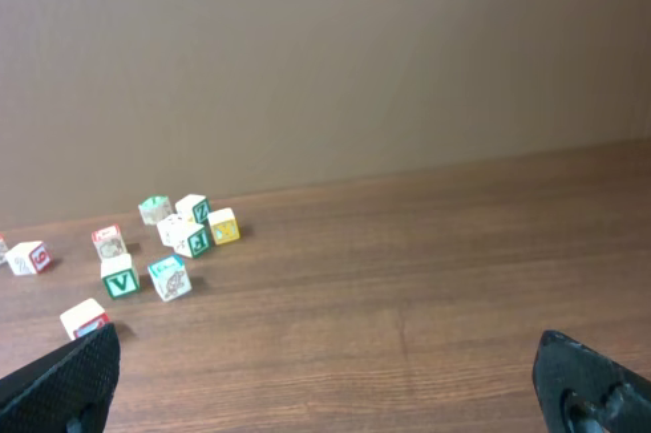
Give me the width of the green-lettered cube at (120, 275), please. Roughly is fine. Tell me briefly. 3 cm or so.
Which is farther away in this picture, the green-lettered cube at (120, 275) or the pale wooden cube at (84, 318)? Answer in a sentence. My answer is the green-lettered cube.
